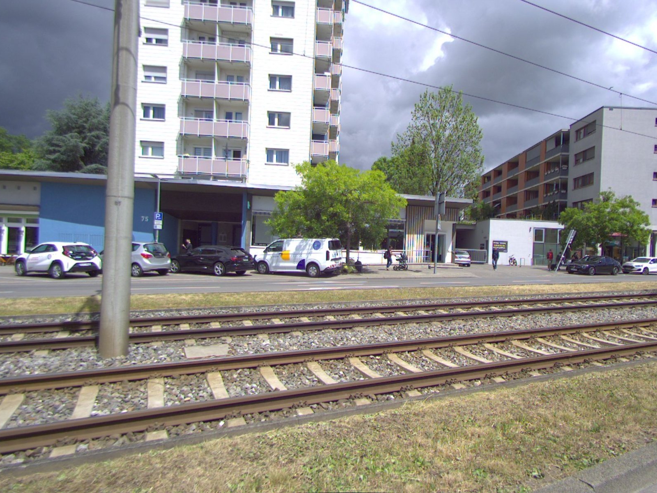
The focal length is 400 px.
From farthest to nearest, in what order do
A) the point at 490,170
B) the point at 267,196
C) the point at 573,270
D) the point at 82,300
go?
the point at 490,170, the point at 573,270, the point at 267,196, the point at 82,300

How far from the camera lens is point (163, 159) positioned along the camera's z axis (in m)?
31.5

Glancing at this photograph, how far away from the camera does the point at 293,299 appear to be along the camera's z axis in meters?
10.8

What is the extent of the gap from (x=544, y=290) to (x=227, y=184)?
2008 centimetres

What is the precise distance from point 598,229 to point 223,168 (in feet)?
102

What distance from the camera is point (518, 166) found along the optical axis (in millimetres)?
60172

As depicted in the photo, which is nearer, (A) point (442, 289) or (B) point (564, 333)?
(B) point (564, 333)

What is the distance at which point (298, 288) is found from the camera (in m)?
13.1

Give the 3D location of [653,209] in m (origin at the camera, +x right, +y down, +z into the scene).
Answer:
(34.92, -3.79, 41.44)

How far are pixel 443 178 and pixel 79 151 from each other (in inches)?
1675

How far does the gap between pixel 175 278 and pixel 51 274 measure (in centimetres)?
541

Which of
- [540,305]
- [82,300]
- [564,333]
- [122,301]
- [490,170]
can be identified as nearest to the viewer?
[122,301]

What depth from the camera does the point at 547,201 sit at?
48.2 meters

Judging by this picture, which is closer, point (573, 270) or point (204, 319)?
point (204, 319)

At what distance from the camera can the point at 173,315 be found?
8452 mm

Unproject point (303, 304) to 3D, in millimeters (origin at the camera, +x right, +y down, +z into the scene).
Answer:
(-628, 1405, 10257)

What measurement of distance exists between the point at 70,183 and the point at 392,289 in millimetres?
24752

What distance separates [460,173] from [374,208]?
824 inches

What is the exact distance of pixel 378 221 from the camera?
2485cm

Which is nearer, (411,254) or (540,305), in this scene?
(540,305)

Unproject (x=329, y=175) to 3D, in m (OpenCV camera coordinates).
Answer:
(0.05, -3.30, 19.71)

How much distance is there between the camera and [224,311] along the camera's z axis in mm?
8814

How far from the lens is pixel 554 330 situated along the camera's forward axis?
7737mm
